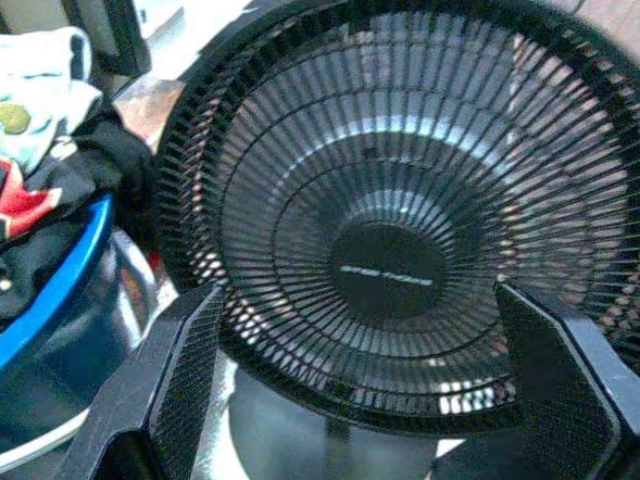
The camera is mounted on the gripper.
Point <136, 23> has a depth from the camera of 992 millimeters.
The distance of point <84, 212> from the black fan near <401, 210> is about 184 millimeters.
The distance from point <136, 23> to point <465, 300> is 1019 millimeters.
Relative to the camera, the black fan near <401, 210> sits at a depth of 264 millimeters.
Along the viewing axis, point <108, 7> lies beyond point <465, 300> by 650 millimeters.
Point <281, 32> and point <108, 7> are 930 millimeters apart.
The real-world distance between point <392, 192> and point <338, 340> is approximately 136 millimeters.
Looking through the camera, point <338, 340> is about 342 millimeters away.
